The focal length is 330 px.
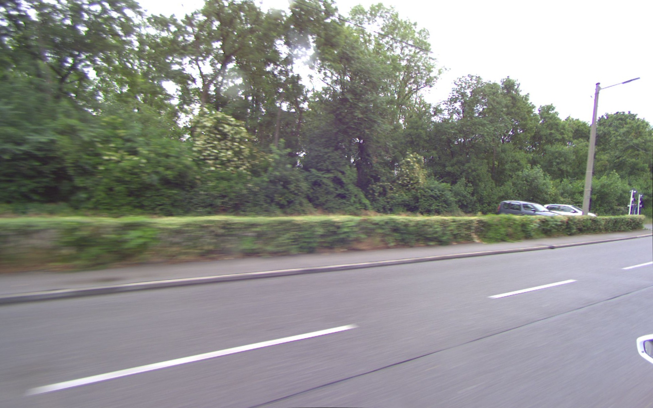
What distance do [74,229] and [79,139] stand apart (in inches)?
524

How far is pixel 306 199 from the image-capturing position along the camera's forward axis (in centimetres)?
2421

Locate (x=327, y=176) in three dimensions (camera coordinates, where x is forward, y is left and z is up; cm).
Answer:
(2532, 15, 218)

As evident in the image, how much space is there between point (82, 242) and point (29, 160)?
12.8 m

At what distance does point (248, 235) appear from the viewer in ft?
27.5

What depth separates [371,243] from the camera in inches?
408

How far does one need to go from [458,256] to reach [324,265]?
4644mm

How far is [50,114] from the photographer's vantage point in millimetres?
18074

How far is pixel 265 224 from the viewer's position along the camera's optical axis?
8675 millimetres

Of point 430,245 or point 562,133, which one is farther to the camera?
point 562,133

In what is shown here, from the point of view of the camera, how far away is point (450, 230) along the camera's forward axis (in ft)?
41.5

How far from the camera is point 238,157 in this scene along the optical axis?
21.2 metres

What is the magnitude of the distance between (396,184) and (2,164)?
26495mm

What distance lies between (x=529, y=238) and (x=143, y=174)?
1876cm

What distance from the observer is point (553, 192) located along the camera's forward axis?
36.3m

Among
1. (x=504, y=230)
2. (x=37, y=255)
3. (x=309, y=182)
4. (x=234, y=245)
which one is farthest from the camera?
(x=309, y=182)

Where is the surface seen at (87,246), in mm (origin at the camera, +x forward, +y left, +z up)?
(6590, 4748, -758)

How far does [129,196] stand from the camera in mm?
17697

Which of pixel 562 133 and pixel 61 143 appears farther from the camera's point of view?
pixel 562 133

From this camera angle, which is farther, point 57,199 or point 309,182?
point 309,182

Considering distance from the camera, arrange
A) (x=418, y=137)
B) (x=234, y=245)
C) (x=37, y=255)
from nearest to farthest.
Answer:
(x=37, y=255)
(x=234, y=245)
(x=418, y=137)

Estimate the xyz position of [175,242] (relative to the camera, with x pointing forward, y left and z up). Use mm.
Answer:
(7734, 3546, -813)

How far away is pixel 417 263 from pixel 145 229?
256 inches
